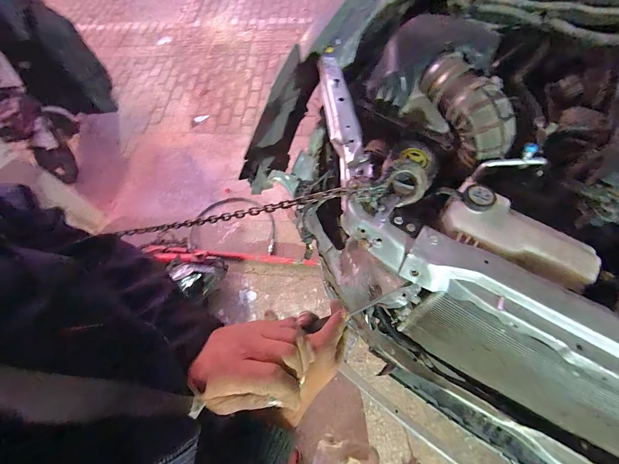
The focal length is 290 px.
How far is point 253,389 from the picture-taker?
0.877 ft

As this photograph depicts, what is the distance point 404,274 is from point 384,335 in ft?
1.222

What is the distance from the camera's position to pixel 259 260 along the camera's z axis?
59.56 inches

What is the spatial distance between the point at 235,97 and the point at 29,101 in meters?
1.337

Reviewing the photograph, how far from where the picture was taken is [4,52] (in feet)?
5.607

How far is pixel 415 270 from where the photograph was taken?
46.6 centimetres

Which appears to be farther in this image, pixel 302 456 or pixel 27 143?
pixel 27 143

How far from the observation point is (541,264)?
0.437m

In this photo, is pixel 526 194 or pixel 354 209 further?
pixel 526 194

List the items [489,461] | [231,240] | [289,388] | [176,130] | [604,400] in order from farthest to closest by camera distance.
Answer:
[176,130], [231,240], [489,461], [604,400], [289,388]

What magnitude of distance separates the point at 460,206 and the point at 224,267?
1234mm

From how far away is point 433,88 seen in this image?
0.606 meters

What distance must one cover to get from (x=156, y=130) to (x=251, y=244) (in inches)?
59.98

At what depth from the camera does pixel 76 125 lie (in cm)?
217.9

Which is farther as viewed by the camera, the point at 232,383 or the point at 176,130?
the point at 176,130

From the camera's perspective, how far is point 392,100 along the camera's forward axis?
632 mm

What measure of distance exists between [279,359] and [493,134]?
54.8 centimetres

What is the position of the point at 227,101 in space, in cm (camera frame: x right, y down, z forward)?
(-68.9, -109.0, 242.7)

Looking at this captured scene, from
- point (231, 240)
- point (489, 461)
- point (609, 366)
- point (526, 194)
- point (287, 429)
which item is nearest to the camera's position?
point (287, 429)

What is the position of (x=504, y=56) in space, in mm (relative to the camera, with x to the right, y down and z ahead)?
(544, -490, 809)

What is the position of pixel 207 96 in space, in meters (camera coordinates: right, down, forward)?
(-0.897, -1.190, 2.553)

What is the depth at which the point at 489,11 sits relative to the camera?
0.789m

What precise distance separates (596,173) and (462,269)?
0.366m
